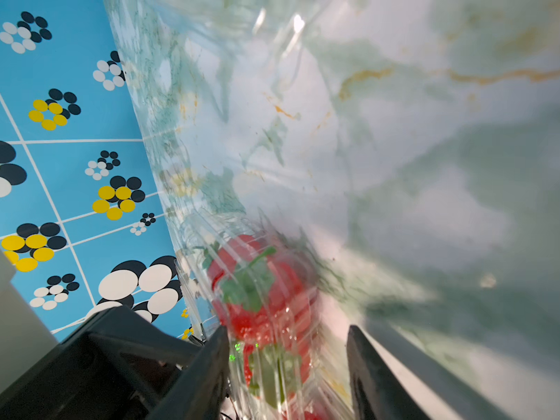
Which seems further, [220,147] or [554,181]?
[220,147]

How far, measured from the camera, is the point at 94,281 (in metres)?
0.54

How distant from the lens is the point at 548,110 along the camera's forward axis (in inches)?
1.66

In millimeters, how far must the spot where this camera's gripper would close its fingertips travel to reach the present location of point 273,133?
83

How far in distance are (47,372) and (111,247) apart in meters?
0.51

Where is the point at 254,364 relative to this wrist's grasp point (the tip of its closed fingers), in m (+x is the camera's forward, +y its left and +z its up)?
(0.011, 0.013, -0.016)

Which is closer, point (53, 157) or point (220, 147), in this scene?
point (220, 147)

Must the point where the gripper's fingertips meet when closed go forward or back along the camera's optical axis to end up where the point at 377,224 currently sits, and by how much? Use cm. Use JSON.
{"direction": "back", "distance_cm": 1.8}

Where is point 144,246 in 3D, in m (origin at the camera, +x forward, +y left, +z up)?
(0.584, 0.337, -0.083)

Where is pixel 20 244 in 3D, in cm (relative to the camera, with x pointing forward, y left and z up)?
(44.1, 48.4, -5.9)

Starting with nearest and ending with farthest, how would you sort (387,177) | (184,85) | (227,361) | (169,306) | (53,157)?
(387,177) < (227,361) < (184,85) < (53,157) < (169,306)

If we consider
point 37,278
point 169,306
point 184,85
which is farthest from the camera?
point 169,306

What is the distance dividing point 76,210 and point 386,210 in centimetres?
59.8

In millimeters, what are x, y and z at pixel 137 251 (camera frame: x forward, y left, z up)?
(580, 351, -95)

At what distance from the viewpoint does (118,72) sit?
43.9cm

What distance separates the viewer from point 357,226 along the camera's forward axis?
0.08 meters

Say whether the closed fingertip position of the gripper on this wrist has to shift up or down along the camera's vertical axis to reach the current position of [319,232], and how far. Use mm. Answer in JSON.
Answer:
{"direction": "up", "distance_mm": 40}

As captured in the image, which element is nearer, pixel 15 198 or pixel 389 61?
pixel 389 61

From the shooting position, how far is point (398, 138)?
0.212 feet

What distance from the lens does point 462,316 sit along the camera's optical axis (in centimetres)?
6.5

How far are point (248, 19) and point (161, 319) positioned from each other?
2.549 feet

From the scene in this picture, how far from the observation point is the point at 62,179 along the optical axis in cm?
44.4

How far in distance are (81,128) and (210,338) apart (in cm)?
52.6

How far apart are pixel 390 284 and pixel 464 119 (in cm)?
5.1

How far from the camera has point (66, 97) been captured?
0.41m

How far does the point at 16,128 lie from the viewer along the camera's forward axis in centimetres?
38.7

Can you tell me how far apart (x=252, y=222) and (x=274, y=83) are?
0.256 feet
